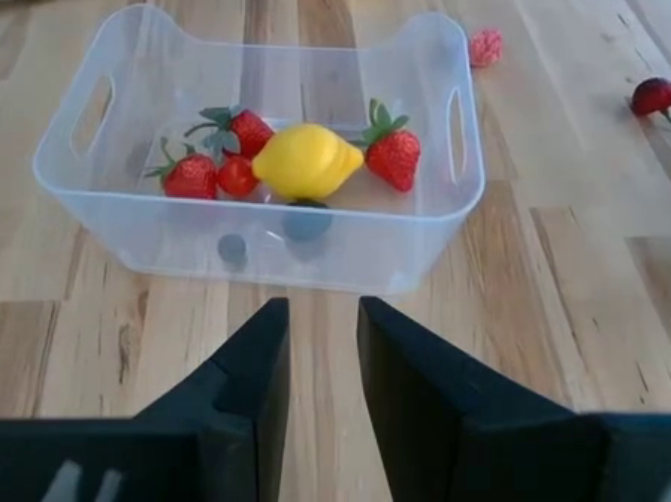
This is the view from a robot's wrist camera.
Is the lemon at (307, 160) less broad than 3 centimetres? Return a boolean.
False
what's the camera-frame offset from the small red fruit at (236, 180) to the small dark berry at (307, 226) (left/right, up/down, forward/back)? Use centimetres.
3.8 right, 2.8 down, 7.4 back
